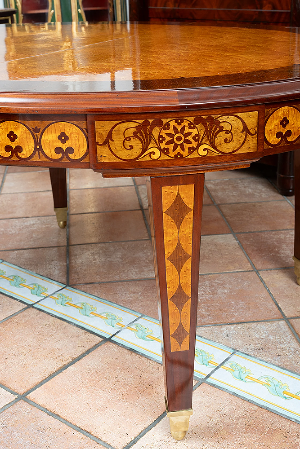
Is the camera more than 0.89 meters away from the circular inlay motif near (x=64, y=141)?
yep

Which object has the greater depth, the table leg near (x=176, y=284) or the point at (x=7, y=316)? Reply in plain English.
The point at (x=7, y=316), by depth.

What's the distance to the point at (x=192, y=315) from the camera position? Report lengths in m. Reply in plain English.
I'd say 1.76 meters.

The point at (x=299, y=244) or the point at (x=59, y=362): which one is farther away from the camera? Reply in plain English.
It's the point at (x=299, y=244).

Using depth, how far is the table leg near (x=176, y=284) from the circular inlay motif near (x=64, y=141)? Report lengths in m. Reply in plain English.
Estimated: 0.44 meters.

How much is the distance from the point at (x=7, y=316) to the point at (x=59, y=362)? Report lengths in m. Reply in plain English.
Approximately 0.34 meters.

